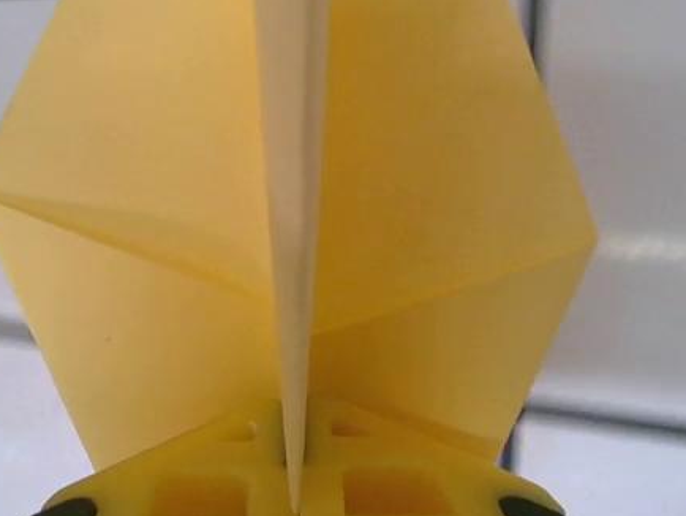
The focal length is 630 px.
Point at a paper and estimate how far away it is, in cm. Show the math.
Location: (353, 129)
Edge pixels: (4, 262), (528, 57)
Apparent span = √((528 − 4)² + (262 − 57)²) = 563 px
True span ≈ 8.7 cm
Distance = focal length × true span ÷ apparent span = 630 × 8.7 ÷ 563 = 9.7 cm
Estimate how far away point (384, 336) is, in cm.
8.9
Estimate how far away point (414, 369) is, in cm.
9.1
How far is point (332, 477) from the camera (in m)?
0.07
